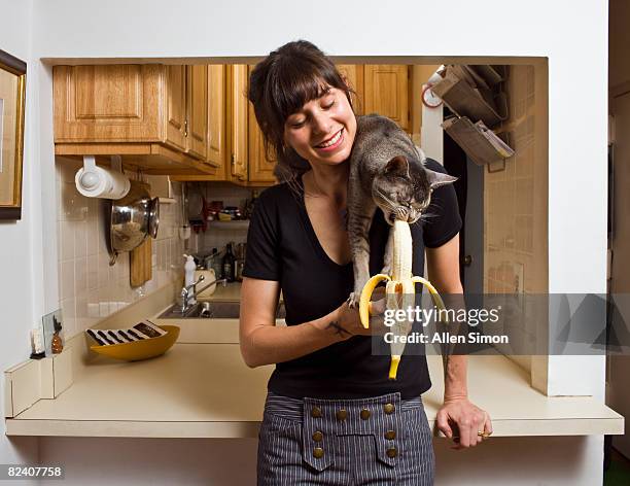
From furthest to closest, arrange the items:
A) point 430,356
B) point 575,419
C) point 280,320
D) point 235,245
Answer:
point 235,245
point 280,320
point 430,356
point 575,419

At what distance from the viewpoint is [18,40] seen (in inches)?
55.0

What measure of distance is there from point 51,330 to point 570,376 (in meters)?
1.31

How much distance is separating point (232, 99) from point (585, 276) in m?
2.20

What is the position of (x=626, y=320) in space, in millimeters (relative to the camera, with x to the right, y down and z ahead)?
(958, 239, 1870)

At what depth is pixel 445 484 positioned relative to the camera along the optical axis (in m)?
1.55

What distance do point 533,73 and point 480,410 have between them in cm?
92

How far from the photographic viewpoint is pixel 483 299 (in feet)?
7.25

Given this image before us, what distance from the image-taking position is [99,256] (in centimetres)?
195

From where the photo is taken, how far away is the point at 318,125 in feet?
3.21

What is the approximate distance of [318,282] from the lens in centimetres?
115

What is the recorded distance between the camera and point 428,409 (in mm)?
1417

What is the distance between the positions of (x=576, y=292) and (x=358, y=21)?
2.77ft

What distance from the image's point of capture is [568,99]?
4.80 ft

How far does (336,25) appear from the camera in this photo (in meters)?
1.45

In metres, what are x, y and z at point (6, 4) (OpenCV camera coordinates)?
(-0.68, -0.53, 1.34)

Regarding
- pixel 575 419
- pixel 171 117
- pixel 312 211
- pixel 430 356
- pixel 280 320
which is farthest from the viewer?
pixel 280 320

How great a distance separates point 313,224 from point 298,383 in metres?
0.32

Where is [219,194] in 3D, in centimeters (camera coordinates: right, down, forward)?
(-61, -31, 391)

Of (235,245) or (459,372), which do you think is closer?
(459,372)

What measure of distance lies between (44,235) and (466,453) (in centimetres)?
119

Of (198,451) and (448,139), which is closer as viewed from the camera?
(198,451)

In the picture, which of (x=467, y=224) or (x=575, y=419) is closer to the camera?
(x=575, y=419)
